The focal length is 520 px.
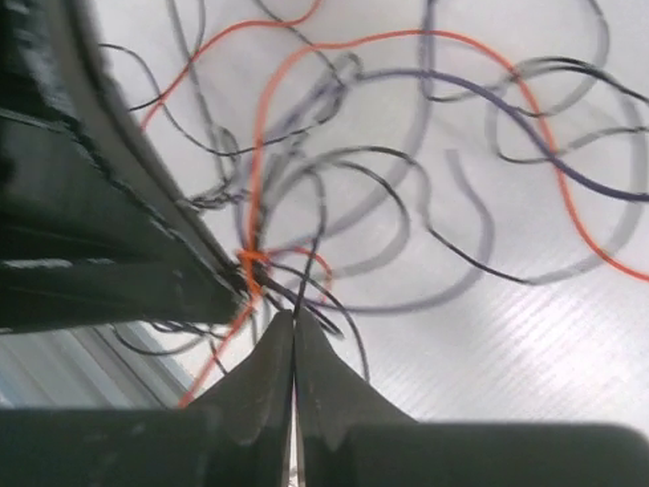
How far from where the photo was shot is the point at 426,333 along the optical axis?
248mm

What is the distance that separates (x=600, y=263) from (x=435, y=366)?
85 millimetres

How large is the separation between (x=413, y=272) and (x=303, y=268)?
0.055 meters

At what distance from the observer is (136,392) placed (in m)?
0.287

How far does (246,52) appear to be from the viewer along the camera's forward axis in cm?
27.6

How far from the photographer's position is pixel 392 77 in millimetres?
256

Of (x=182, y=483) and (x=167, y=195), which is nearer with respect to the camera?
(x=182, y=483)

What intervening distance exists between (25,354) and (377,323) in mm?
219

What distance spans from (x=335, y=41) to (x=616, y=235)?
15.9 centimetres

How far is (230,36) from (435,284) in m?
0.168

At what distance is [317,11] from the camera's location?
267 mm

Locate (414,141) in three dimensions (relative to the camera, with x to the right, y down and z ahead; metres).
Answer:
(0.043, -0.049, 0.253)

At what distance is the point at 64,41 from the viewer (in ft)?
0.320

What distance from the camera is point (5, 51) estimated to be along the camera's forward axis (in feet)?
0.309

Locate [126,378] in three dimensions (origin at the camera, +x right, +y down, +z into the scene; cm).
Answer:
(-11.4, 7.8, 28.9)

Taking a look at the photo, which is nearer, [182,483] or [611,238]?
[182,483]

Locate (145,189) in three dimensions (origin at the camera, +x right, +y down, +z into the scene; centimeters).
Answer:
(-4.5, -1.3, 12.7)

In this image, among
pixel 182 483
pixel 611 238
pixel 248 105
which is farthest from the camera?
pixel 248 105

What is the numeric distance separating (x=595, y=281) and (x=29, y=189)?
8.69 inches

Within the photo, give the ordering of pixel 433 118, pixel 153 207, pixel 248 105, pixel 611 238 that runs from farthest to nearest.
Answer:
pixel 248 105 > pixel 433 118 > pixel 611 238 > pixel 153 207

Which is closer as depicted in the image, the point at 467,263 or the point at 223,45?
the point at 467,263

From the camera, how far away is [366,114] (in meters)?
0.259

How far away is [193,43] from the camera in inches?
11.18
